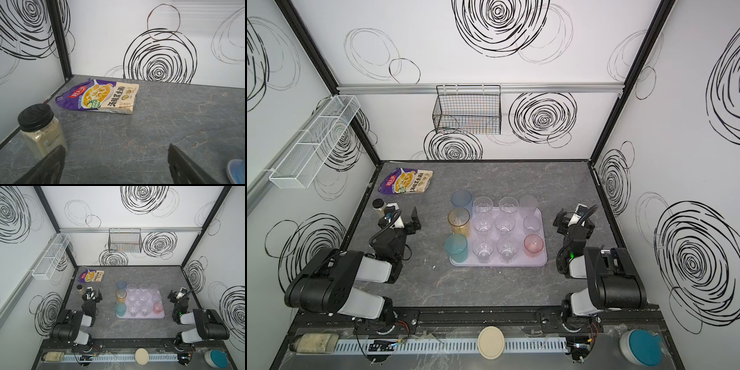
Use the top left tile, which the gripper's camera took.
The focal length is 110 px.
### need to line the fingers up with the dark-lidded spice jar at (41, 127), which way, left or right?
Left.

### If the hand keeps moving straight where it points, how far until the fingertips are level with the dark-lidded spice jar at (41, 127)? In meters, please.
~0.054 meters.

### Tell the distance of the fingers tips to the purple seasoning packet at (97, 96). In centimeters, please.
~25.6 centimeters.

